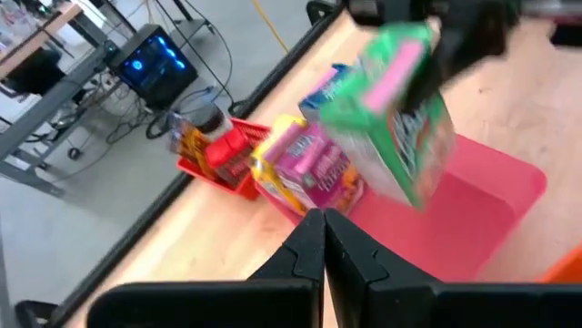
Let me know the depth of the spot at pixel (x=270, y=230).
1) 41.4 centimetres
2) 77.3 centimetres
1) 41.4 centimetres
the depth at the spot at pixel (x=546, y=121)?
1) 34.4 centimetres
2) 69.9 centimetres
1) 34.4 centimetres
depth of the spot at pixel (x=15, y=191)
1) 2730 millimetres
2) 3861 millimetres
1) 2730 millimetres
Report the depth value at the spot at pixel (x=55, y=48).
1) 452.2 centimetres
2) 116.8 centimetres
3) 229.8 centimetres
3) 229.8 centimetres
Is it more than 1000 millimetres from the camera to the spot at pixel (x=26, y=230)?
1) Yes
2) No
1) Yes
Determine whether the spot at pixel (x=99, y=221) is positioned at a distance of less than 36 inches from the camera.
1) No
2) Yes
1) No
